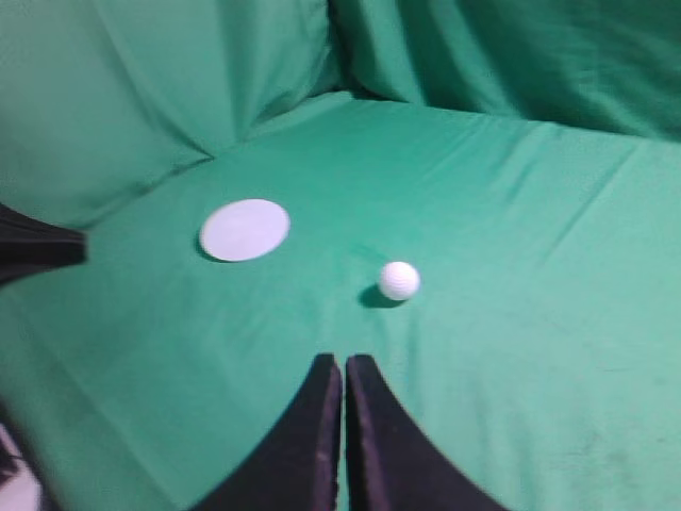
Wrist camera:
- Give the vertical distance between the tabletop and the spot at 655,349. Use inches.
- Around 0.0 inches
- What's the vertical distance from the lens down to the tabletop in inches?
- Around 15.1 inches
